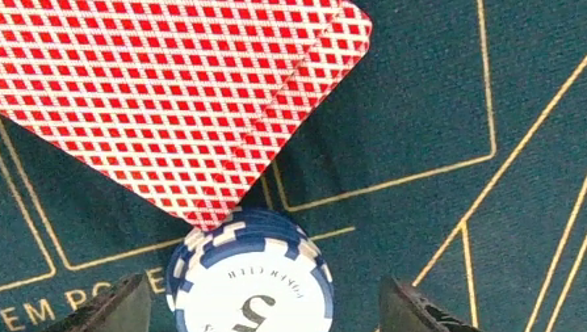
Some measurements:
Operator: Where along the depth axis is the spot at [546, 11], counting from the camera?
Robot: about 5.8 inches
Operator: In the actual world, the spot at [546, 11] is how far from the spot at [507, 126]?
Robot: about 1.2 inches
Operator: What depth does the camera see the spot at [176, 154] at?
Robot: about 5.1 inches
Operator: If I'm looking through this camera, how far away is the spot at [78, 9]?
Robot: about 4.6 inches
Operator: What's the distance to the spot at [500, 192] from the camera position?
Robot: about 6.4 inches
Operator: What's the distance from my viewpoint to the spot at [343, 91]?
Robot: about 5.8 inches
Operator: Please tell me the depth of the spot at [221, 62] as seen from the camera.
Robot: about 4.9 inches
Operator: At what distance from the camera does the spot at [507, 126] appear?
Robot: about 6.1 inches
